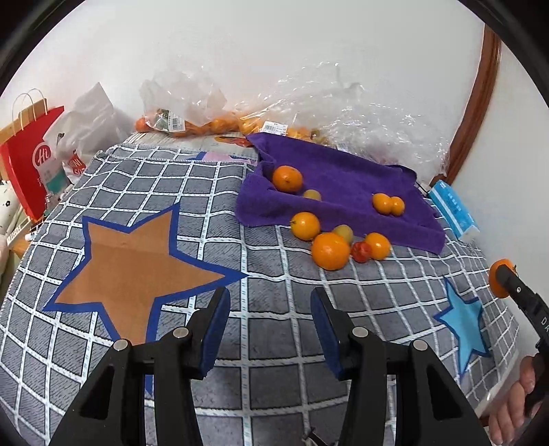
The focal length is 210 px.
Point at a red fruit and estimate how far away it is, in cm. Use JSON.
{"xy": [360, 251], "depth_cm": 22.4}
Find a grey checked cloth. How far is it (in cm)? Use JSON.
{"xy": [171, 181], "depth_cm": 26.2}
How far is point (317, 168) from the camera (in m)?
0.368
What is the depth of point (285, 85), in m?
0.368
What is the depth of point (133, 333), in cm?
12.3
